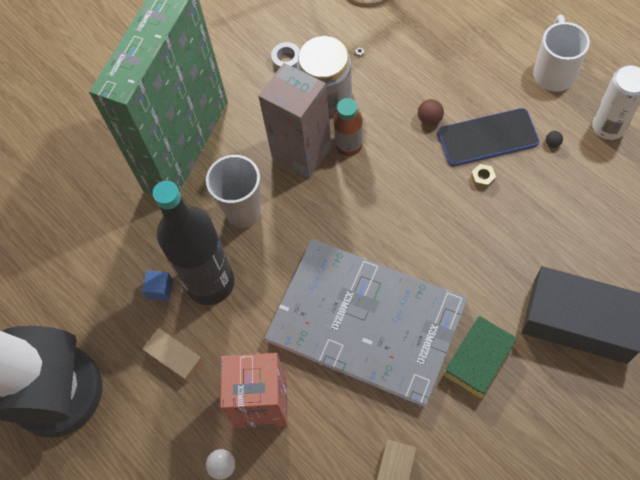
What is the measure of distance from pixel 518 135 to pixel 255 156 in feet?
1.395

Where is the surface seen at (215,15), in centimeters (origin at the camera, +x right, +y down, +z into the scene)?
(-18.5, -39.8, 147.7)

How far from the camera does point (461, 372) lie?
1.162m

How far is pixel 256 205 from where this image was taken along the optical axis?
1.254 m

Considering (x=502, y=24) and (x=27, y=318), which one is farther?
(x=502, y=24)

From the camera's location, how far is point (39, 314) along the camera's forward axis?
4.154 feet

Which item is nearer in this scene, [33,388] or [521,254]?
[33,388]

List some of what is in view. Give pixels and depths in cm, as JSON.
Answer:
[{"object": "jar", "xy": [328, 67], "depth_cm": 128.3}, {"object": "sponge", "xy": [480, 356], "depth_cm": 117.0}]

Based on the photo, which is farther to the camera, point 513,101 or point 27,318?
point 513,101

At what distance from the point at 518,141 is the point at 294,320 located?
46.3 centimetres

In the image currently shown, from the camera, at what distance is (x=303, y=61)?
1.291 m

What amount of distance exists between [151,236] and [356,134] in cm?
35.9

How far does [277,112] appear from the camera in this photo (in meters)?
1.197

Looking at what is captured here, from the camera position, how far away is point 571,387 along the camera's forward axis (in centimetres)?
117.6

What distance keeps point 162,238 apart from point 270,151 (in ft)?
1.030

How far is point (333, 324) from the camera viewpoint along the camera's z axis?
3.963ft

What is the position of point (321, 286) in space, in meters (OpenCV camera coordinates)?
(0.002, 0.069, 1.233)

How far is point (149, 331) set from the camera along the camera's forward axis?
1.245 metres
